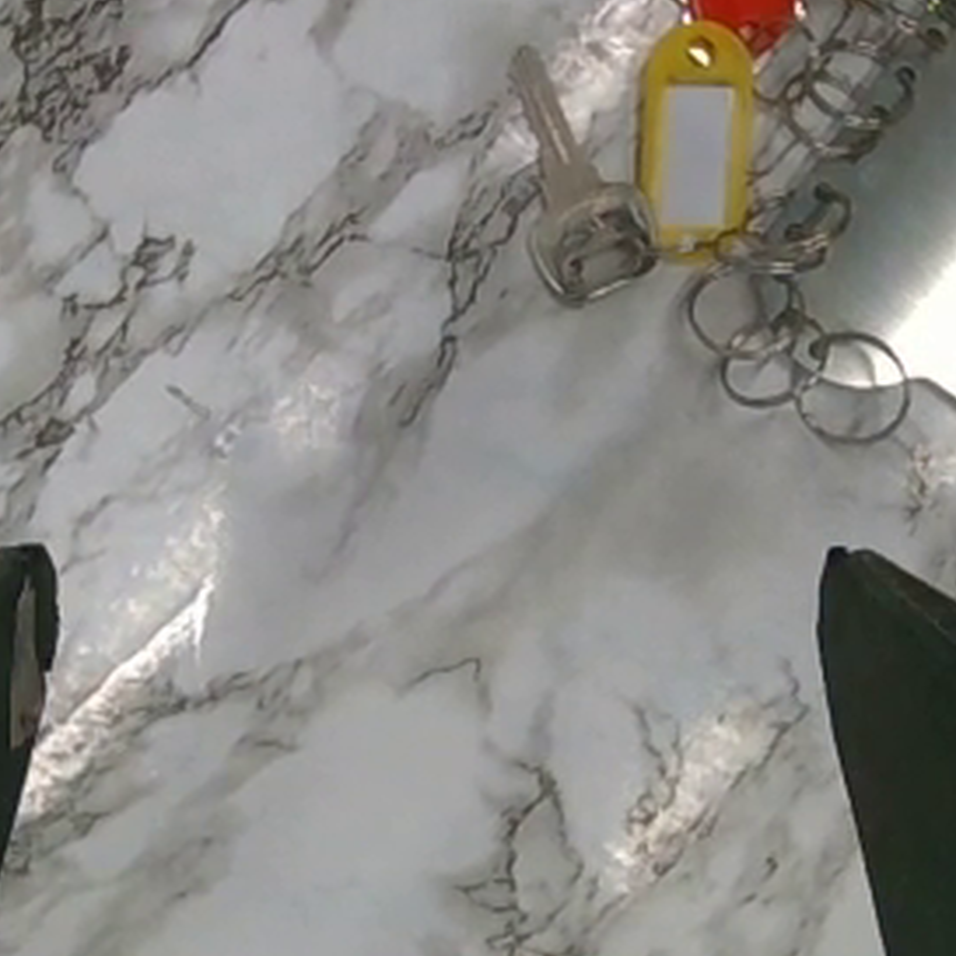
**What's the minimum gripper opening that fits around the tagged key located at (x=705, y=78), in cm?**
2.4 centimetres

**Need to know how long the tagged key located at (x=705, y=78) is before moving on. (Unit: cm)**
4.8 centimetres

